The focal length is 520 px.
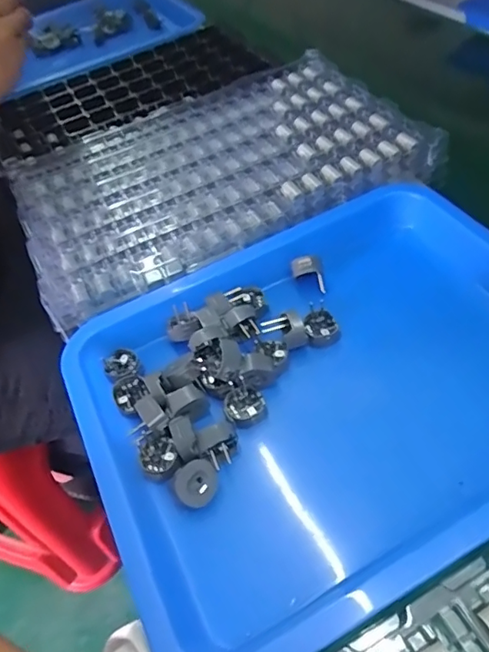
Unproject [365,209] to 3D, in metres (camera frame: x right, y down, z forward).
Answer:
(0.101, -0.098, 0.429)

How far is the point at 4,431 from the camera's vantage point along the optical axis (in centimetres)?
62.3

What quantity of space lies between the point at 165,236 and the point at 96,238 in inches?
2.58

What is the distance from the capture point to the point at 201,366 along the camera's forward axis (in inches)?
14.34

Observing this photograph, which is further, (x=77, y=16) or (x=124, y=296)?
(x=77, y=16)

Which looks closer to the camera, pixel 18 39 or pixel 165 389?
pixel 165 389

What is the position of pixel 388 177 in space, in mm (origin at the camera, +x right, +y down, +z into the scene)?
(130, -135, 462)

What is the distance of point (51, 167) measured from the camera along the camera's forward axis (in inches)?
21.32

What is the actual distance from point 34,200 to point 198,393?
286 mm

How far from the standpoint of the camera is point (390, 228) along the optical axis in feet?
1.40

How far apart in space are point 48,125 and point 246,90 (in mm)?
246

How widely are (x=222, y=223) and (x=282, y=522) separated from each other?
24.6 centimetres

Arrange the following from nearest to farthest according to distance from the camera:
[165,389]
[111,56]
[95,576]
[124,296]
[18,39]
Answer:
[165,389]
[124,296]
[18,39]
[111,56]
[95,576]

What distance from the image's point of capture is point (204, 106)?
569mm

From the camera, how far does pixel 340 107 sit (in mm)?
515

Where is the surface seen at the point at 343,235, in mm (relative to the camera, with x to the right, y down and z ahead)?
(82, -75, 424)

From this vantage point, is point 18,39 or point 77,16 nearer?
point 18,39

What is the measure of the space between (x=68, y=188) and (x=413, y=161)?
0.33 metres

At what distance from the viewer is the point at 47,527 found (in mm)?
927

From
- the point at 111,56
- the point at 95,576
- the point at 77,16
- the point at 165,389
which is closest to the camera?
the point at 165,389

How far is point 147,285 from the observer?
0.42m

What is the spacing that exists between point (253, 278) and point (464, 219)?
172 millimetres

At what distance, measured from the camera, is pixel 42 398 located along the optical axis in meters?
0.61
